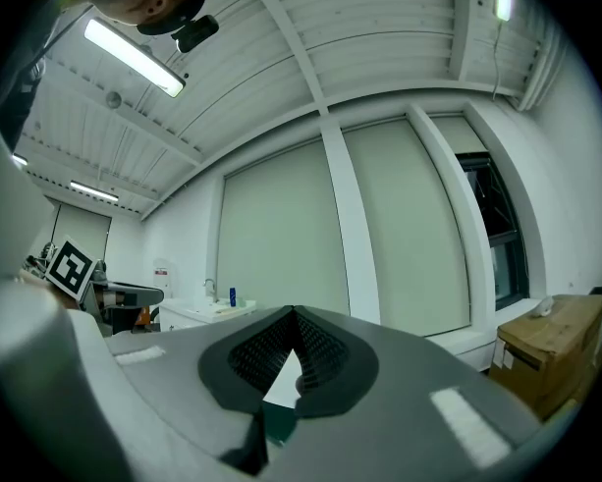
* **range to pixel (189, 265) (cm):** 169
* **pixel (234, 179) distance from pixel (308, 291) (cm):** 177
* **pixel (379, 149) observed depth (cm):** 117
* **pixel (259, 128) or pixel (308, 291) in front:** pixel (308, 291)
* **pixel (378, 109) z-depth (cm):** 108
